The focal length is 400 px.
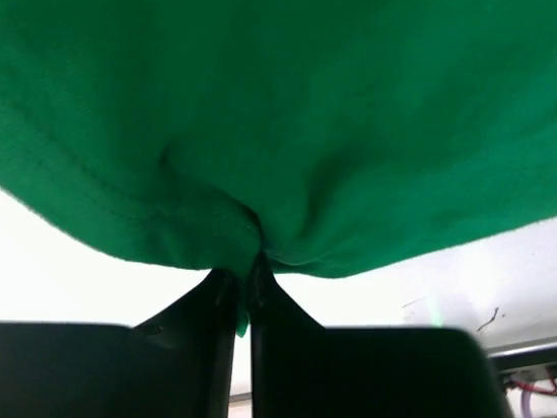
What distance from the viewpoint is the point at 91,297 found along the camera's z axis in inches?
6.65

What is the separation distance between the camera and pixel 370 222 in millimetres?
121

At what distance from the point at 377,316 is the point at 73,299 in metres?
0.15

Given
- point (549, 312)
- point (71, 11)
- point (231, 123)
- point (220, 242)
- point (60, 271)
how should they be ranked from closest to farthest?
point (71, 11), point (231, 123), point (220, 242), point (60, 271), point (549, 312)

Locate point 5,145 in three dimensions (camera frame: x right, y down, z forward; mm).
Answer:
(-64, -15, 90)

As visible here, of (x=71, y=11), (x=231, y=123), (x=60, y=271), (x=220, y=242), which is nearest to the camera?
(x=71, y=11)

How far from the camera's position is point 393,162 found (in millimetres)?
103

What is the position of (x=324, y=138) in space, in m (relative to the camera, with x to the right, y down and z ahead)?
(0.011, -0.017, 0.096)

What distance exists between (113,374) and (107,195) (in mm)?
81

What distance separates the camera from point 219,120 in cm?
8.9

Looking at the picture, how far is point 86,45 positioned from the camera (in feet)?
0.23

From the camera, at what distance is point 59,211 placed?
0.11 meters

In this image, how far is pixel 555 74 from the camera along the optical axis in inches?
3.37

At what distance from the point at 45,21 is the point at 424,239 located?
0.391 ft

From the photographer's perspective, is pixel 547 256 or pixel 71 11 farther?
pixel 547 256

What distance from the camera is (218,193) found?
0.350ft

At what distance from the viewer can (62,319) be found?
18.6 cm

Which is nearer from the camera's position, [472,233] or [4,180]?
[4,180]

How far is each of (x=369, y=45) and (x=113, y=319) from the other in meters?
0.17

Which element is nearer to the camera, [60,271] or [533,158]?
[533,158]

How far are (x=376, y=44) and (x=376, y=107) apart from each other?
1.6 cm

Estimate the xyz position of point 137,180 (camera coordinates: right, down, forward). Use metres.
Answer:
(-0.036, -0.007, 0.101)
